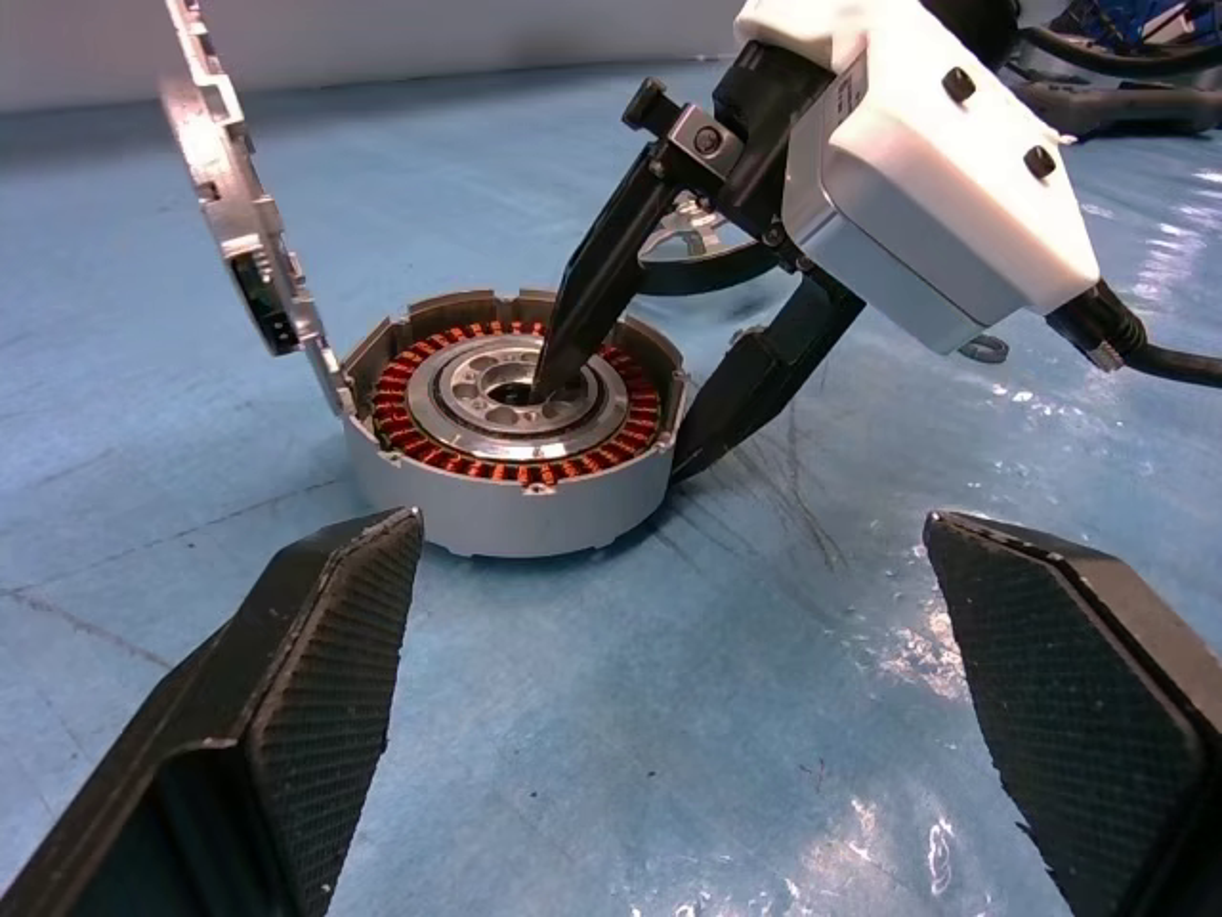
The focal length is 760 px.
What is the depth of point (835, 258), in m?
0.123
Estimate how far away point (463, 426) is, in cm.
18.8
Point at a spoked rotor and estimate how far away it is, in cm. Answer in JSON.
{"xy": [474, 396], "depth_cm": 19.9}
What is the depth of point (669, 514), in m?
0.207
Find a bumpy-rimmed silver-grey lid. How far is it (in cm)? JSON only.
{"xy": [231, 213], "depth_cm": 12.9}
